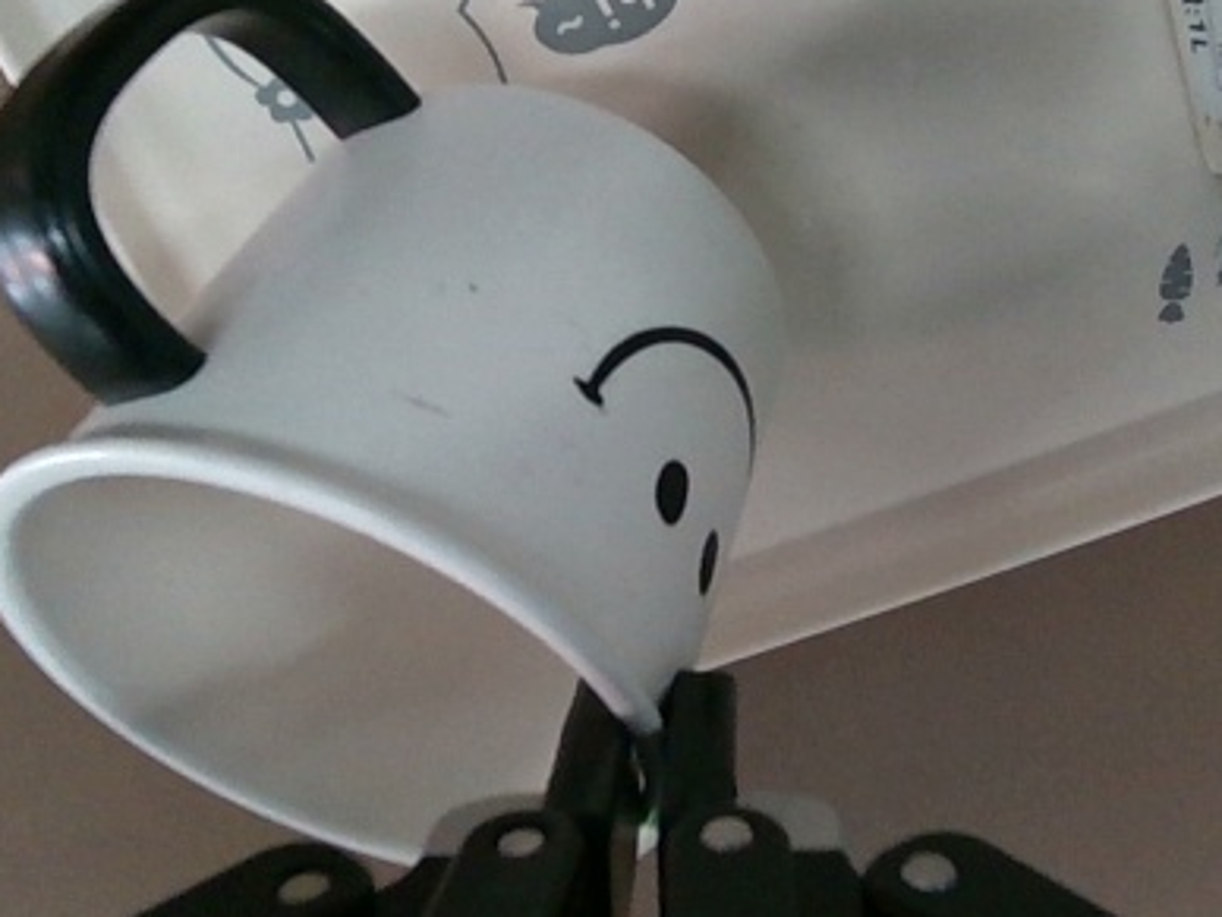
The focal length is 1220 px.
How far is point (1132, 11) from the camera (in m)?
0.236
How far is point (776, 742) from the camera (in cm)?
29.2
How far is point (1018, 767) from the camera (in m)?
0.299
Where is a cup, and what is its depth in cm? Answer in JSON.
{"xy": [420, 486], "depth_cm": 12.7}
